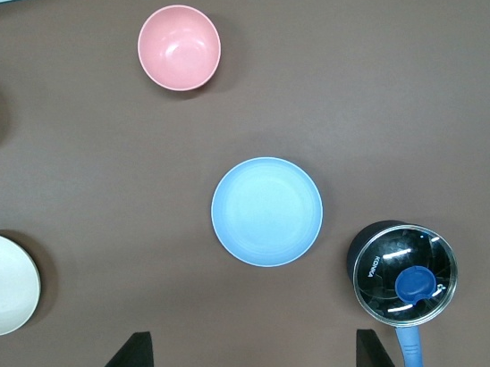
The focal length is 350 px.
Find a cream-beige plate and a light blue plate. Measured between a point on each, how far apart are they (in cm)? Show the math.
Cream-beige plate: pixel (8, 282), depth ≈ 64.8 cm
Light blue plate: pixel (266, 212), depth ≈ 63.9 cm
Gap across the image ≈ 50.6 cm
Depth gap = 64.8 − 63.9 = 0.9 cm
Distance = √(gap across the image² + depth gap²) = √(50.6² + 0.9²) = 50.6 cm
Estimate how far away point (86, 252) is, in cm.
65.6
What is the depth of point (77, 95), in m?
0.624
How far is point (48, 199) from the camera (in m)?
0.646
